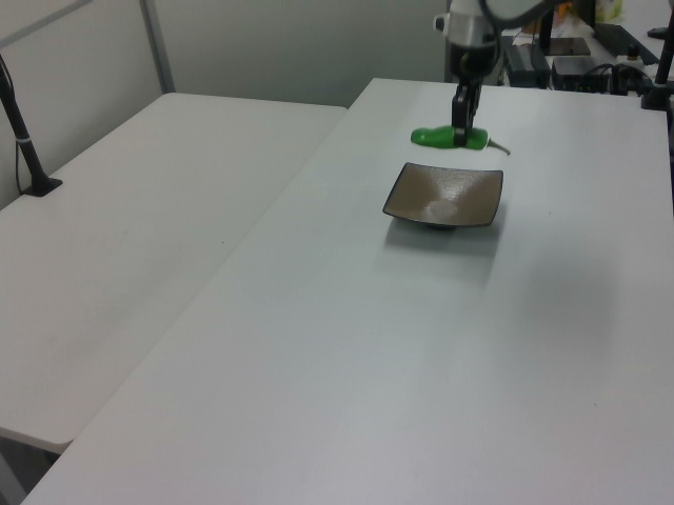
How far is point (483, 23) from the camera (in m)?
1.037
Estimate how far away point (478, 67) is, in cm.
108.4
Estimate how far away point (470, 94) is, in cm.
110.8
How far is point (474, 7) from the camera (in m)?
1.028
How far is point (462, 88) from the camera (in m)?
1.108
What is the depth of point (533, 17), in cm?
91.8
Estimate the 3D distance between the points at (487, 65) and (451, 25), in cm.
9.0
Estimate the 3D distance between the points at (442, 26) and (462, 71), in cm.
9.1
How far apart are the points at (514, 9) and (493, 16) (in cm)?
3.4
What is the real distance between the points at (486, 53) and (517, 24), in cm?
14.2
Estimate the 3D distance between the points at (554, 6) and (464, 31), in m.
0.177
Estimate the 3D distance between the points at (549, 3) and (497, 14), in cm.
7.1
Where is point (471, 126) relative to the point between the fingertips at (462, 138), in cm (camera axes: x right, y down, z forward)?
1.6, -2.2, 0.4
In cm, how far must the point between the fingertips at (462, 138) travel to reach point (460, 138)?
3.4
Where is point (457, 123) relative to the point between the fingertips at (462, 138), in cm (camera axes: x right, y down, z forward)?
-2.2, -1.4, -6.5
